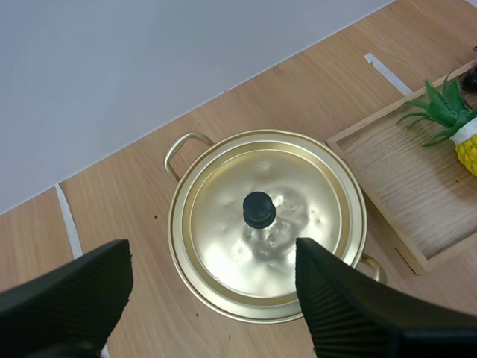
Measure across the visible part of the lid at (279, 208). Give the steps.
True size ≈ 16.8 cm
Edge pixels: (191, 290), (337, 156)
Size in the image = sqrt((337 - 191)^2 + (290 - 156)^2) = 198 px
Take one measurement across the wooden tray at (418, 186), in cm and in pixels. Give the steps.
True size ≈ 15.9 cm
Edge pixels: (374, 114), (456, 254)
Size in the image = sqrt((456 - 374)^2 + (254 - 114)^2) = 162 px
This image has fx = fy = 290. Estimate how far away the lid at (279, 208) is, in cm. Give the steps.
Depth = focal length * true size / size in the image = 290 * 16.8 / 198 = 24.6 cm
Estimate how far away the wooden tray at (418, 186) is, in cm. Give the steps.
Depth = focal length * true size / size in the image = 290 * 15.9 / 162 = 28.5 cm
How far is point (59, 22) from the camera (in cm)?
23.8
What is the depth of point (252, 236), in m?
0.240
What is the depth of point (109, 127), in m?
0.352
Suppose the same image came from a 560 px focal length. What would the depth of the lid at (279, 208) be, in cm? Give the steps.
Depth = focal length * true size / size in the image = 560 * 16.8 / 198 = 47.5 cm
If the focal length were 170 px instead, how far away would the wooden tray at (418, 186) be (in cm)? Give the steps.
Depth = focal length * true size / size in the image = 170 * 15.9 / 162 = 16.7 cm
